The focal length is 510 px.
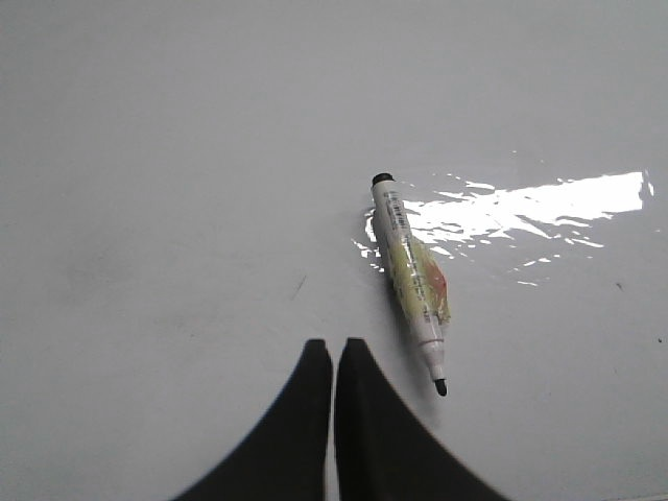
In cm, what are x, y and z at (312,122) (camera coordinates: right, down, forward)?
(-1.6, -7.5, 36.1)

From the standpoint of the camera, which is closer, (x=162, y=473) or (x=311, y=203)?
(x=162, y=473)

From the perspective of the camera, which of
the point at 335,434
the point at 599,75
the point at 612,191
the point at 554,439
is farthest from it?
the point at 599,75

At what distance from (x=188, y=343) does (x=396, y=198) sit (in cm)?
14.4

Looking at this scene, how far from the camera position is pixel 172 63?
1.314 feet

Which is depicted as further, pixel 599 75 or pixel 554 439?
pixel 599 75

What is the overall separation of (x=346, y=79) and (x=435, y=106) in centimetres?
6.9

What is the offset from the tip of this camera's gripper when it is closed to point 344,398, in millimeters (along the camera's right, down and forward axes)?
(2, -3, -24)

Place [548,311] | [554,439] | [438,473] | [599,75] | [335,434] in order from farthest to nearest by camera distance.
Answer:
[599,75] > [548,311] > [554,439] > [335,434] > [438,473]

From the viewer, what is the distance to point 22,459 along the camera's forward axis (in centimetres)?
27.2

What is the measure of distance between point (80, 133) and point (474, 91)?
282 millimetres

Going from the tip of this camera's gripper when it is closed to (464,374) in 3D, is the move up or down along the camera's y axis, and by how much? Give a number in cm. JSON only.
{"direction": "down", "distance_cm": 4.4}

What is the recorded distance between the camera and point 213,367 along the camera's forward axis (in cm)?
28.6

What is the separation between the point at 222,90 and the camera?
0.382 meters

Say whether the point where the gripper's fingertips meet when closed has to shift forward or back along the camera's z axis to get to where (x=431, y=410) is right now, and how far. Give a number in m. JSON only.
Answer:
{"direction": "forward", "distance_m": 0.150}

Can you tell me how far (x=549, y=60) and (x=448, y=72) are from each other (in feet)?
0.237

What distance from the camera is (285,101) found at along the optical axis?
1.222ft

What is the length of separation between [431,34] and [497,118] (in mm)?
91

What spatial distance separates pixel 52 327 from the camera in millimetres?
305

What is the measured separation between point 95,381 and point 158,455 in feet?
0.186

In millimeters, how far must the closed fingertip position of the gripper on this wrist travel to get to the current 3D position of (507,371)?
187

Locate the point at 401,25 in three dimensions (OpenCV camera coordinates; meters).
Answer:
(0.051, -0.158, 0.399)

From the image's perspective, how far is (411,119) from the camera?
356 millimetres

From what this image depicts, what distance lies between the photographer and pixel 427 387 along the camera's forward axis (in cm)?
27.2

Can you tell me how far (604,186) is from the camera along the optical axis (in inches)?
12.63

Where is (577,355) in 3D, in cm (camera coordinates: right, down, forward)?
(12.9, 6.7, 27.5)

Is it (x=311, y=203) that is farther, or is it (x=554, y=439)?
(x=311, y=203)
